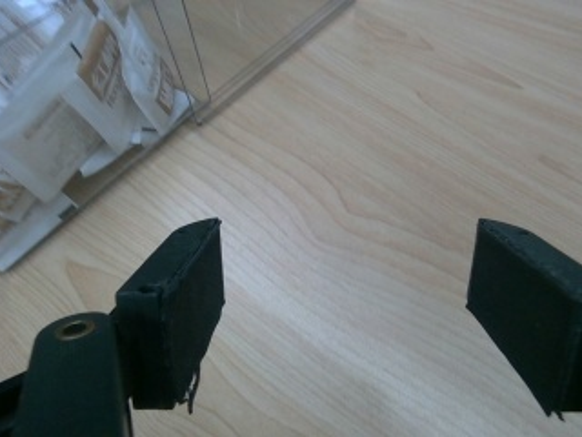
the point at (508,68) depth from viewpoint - 11.1 inches
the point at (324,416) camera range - 6.9 inches
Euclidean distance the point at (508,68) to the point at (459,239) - 6.1 inches
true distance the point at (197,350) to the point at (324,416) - 4.6 inches
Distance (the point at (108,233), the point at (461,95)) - 9.7 inches
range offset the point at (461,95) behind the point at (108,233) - 1.5 inches
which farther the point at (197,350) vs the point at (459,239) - the point at (459,239)
